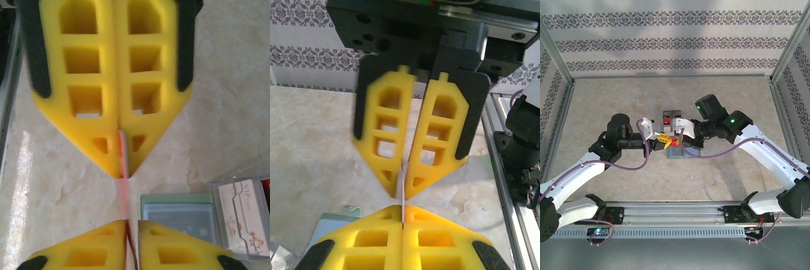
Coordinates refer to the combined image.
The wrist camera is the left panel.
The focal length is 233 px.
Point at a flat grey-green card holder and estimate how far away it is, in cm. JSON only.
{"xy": [176, 210], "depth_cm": 31.7}
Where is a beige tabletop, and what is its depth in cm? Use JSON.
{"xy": [250, 88], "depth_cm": 41.3}
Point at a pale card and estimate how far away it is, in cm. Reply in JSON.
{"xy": [241, 217], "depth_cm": 29.7}
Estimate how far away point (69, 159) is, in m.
0.336
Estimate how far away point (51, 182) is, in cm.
32.3
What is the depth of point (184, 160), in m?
0.355
